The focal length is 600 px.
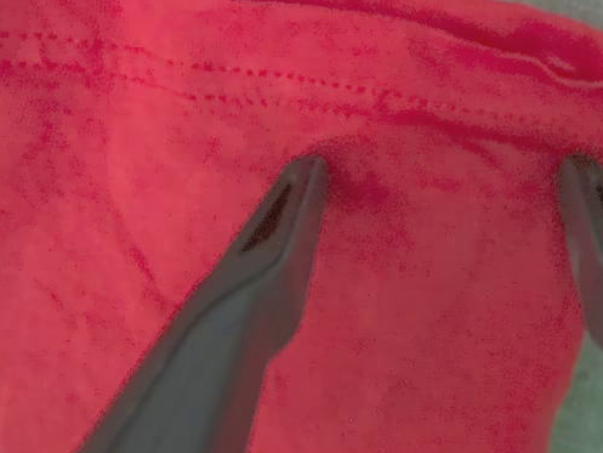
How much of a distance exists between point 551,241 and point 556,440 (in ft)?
0.127

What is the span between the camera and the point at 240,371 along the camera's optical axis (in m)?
0.077

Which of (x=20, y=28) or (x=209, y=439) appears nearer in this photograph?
(x=209, y=439)

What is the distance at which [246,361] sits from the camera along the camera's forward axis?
3.10 inches

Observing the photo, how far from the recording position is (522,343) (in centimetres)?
11.2

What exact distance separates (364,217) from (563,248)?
0.128 ft

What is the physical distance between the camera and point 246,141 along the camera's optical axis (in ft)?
0.397

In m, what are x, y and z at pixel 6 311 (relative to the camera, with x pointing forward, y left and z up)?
(0.141, 0.060, -0.017)

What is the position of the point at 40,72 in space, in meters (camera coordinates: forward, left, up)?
(0.134, 0.054, 0.033)

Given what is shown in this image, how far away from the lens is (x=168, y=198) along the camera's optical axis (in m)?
0.127

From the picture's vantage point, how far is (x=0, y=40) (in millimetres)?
134

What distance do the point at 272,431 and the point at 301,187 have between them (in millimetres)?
55

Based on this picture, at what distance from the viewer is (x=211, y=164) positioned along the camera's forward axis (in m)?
0.123

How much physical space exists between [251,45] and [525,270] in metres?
0.069

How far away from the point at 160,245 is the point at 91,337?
0.080ft

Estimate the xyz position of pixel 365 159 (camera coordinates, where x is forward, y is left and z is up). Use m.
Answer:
(0.116, -0.012, 0.013)

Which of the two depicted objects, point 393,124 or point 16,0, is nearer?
point 393,124

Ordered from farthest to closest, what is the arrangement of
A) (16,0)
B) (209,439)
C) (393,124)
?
(16,0)
(393,124)
(209,439)

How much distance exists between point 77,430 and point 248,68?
0.082 m

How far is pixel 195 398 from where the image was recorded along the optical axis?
0.072 m

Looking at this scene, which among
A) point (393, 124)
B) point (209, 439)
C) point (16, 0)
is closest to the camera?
point (209, 439)

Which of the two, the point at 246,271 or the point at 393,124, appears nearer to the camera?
the point at 246,271

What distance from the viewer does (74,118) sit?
13.4 cm
